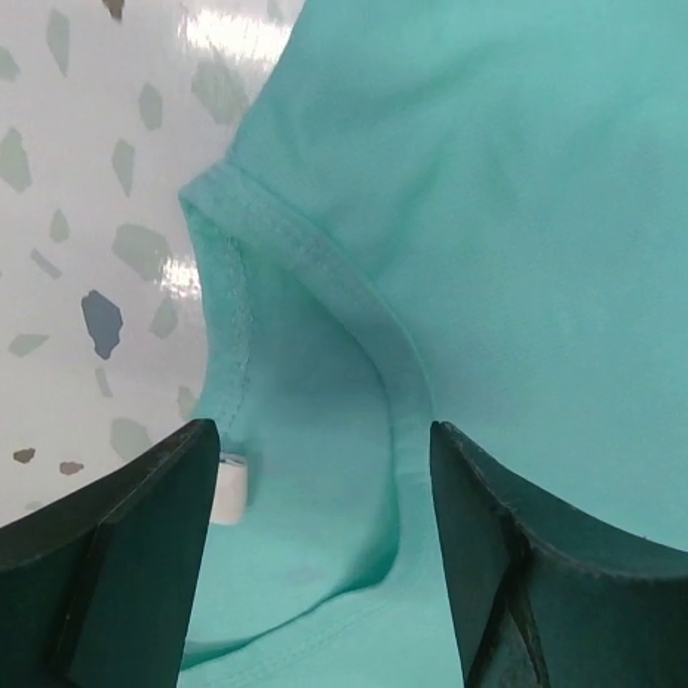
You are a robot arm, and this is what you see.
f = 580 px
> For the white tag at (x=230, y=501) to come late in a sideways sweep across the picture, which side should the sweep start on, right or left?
Right
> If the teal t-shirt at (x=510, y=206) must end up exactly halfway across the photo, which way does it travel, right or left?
Left
